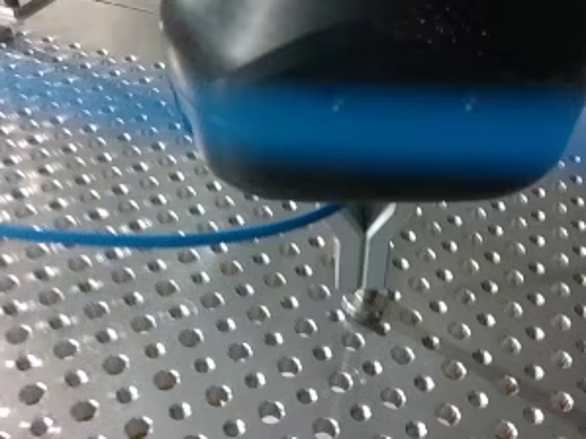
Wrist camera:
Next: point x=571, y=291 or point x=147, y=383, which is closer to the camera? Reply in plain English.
Point x=147, y=383, by the look of it.
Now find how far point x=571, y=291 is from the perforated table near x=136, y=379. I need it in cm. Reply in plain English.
Looks like 18.7 cm.
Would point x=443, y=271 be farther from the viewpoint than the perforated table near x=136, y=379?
yes
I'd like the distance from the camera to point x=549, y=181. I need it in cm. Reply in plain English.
32.1 cm.
